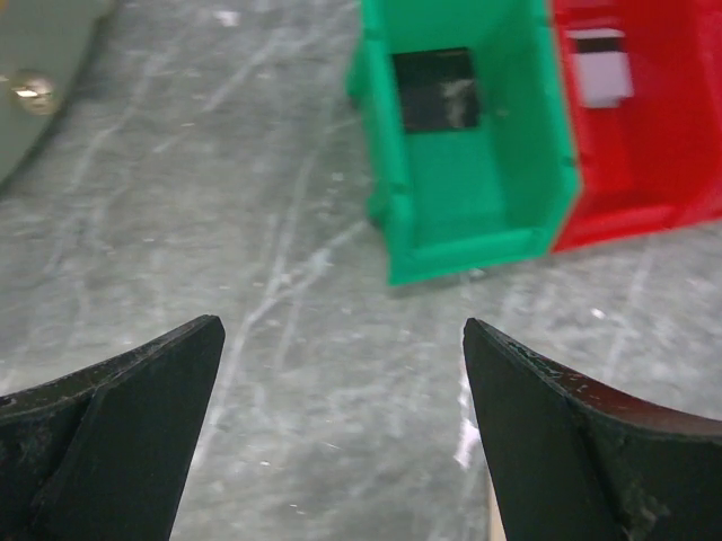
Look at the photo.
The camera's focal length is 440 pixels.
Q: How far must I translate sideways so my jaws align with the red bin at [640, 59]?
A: Right by 21.5 centimetres
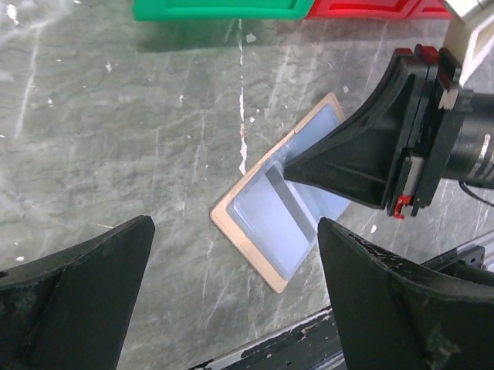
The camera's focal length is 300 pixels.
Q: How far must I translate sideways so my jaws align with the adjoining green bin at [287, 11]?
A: Right by 2.5 centimetres
